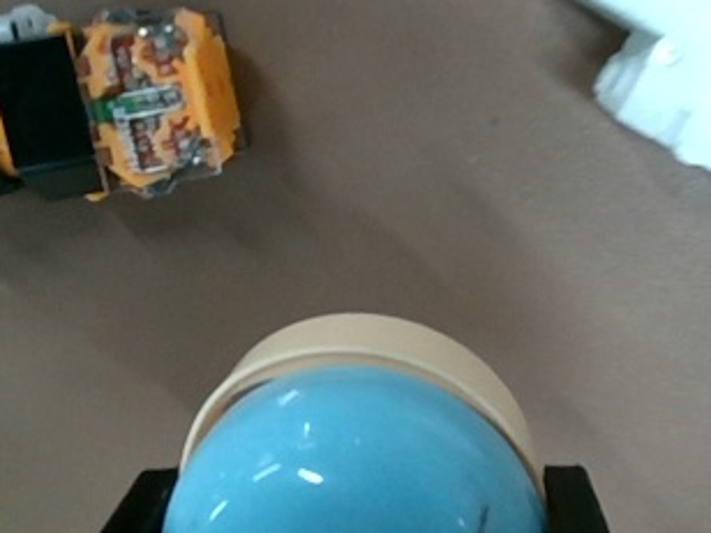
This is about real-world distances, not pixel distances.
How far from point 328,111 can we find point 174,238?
47 millimetres

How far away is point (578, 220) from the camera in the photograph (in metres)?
0.193

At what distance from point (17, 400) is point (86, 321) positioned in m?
0.028

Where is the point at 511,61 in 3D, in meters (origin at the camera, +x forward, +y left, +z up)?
(0.185, -0.033, 0.044)

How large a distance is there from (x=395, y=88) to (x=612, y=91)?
0.051 m

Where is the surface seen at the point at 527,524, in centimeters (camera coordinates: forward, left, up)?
(13.0, -2.5, -3.7)

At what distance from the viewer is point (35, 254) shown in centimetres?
21.4

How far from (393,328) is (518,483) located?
0.104 feet

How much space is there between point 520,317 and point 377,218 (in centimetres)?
3.9

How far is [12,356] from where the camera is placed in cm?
22.2

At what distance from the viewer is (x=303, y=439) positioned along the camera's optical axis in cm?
12.6

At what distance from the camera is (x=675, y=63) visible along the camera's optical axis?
0.486 ft

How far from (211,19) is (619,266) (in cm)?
10.4

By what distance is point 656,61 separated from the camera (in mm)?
148

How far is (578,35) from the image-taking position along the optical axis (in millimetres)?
182

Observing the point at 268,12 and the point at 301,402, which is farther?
the point at 268,12

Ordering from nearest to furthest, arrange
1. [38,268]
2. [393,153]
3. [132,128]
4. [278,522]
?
1. [278,522]
2. [132,128]
3. [393,153]
4. [38,268]

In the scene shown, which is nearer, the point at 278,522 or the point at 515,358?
the point at 278,522

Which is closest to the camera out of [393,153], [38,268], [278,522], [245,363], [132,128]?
[278,522]

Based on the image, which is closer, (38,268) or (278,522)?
(278,522)

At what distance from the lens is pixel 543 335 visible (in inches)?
7.92

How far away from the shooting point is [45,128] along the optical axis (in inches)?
6.86

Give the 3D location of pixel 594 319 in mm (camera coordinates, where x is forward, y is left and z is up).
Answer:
(198, -53, -12)
